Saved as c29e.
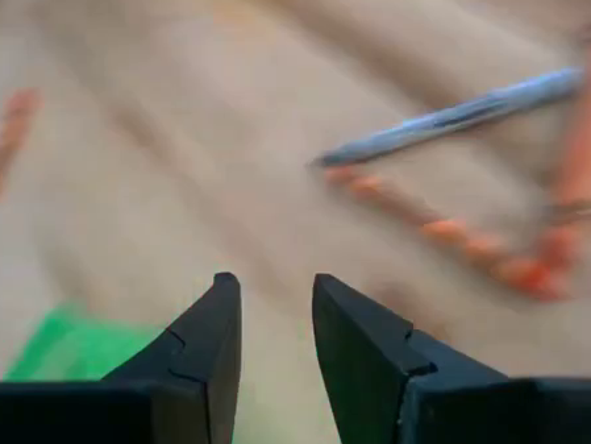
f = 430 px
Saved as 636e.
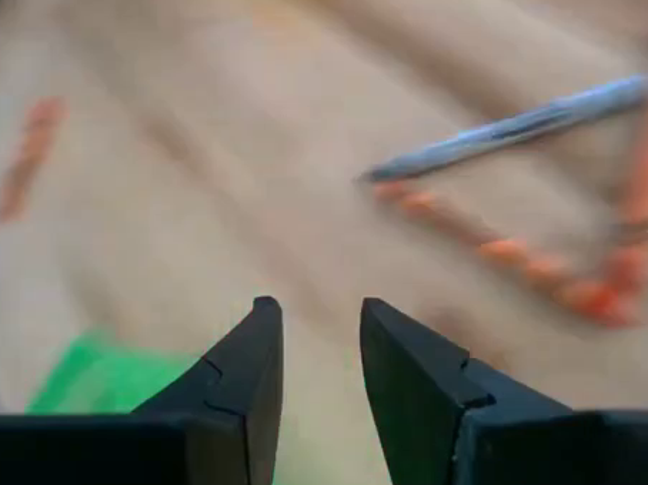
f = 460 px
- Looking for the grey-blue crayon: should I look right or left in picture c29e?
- right
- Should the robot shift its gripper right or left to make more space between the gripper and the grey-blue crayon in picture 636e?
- left
